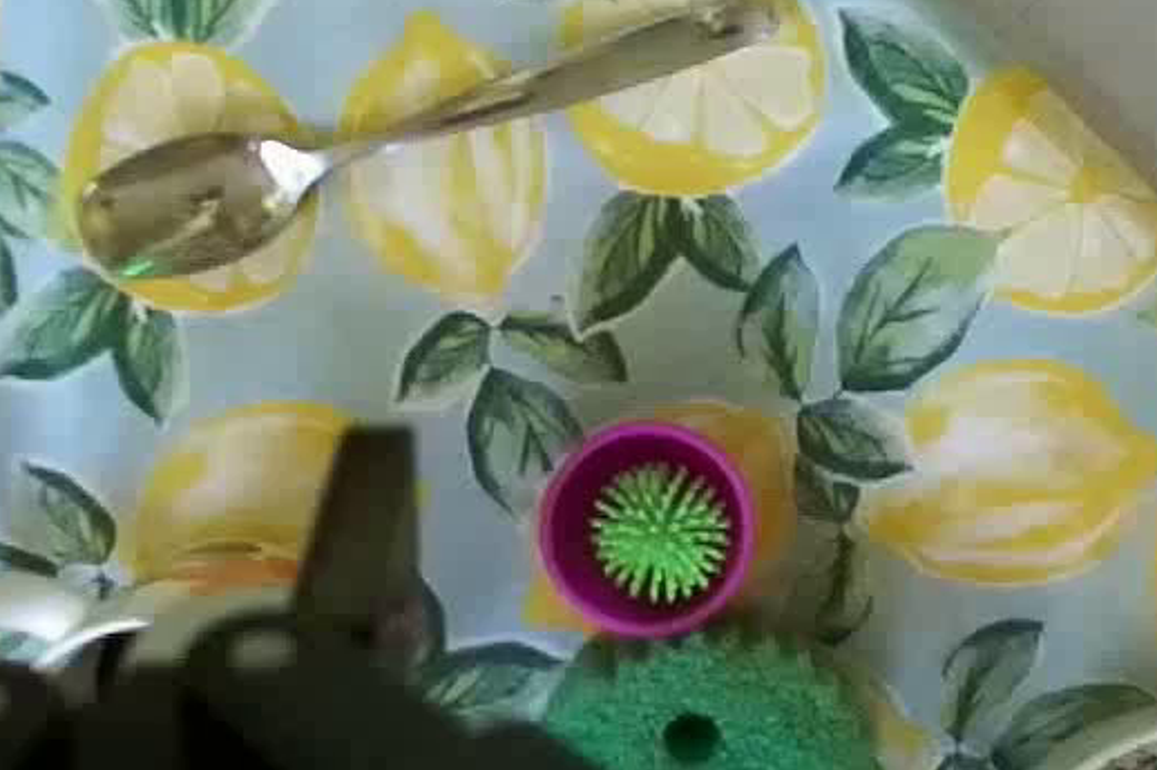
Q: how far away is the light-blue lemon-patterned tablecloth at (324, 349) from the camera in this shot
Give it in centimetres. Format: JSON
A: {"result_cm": 48.7}
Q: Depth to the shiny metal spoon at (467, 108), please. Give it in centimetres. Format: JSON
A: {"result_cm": 47.8}
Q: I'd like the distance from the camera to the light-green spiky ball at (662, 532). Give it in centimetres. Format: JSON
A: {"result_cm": 46.0}
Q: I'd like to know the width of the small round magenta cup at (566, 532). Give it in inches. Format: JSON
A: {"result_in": 2.4}
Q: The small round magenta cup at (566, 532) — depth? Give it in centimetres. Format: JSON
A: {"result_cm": 46.2}
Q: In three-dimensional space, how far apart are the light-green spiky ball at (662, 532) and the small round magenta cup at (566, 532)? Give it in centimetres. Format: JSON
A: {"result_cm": 2.7}
